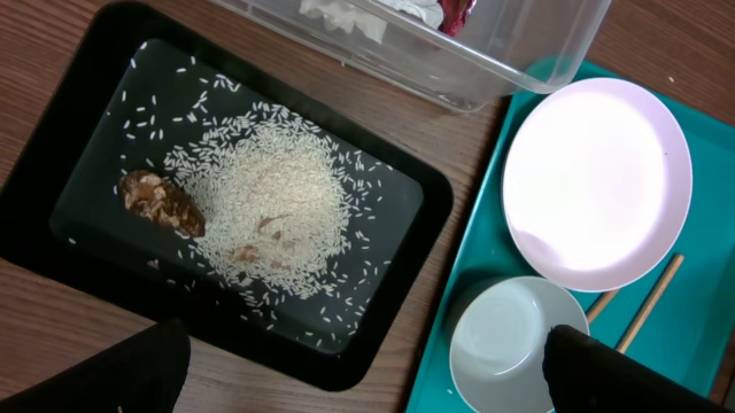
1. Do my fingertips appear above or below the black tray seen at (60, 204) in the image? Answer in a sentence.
In the image, the fingertips are below the black tray seen at (60, 204).
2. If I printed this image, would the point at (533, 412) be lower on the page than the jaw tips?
Yes.
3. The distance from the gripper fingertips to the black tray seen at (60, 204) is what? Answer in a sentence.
The distance separating the black tray seen at (60, 204) from the fingertips is 28.6 cm.
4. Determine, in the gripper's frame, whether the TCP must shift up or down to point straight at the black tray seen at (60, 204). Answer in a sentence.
For pointing at the black tray seen at (60, 204), the required vertical shift in the gripper's own frame is down.
